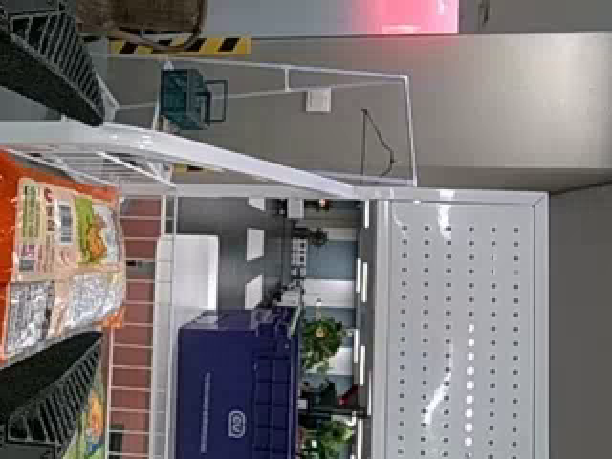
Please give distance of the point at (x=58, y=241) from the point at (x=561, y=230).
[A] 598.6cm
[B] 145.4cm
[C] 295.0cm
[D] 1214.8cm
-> [C]
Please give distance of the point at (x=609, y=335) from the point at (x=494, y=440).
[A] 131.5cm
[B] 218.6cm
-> [B]
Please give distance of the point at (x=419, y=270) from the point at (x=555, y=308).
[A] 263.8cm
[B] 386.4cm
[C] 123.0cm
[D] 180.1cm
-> [A]
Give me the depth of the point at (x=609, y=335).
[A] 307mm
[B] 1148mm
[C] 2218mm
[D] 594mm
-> [C]
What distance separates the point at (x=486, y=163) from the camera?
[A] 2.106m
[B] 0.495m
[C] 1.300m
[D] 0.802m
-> [A]
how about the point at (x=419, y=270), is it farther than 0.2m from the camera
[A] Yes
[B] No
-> [A]
